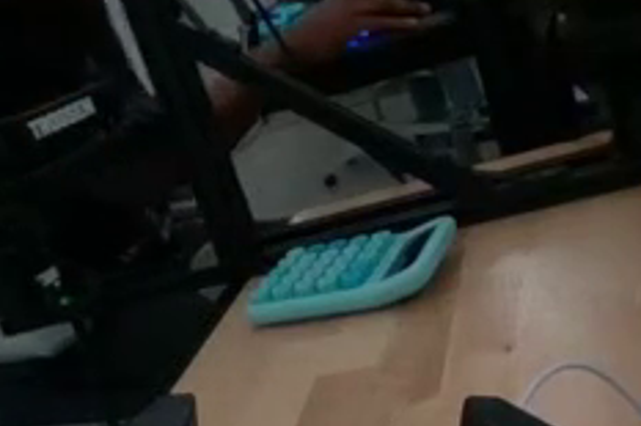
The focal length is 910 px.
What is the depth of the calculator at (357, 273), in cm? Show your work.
True size ≈ 15.0 cm
Edge pixels: (250, 296), (444, 255)
Apparent size = √((444 − 250)² + (296 − 255)²) = 198 px
Depth = focal length × true size ÷ apparent size = 910 × 15.0 ÷ 198 = 68.9 cm
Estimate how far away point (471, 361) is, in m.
0.527
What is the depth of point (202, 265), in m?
0.829
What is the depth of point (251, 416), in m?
0.558
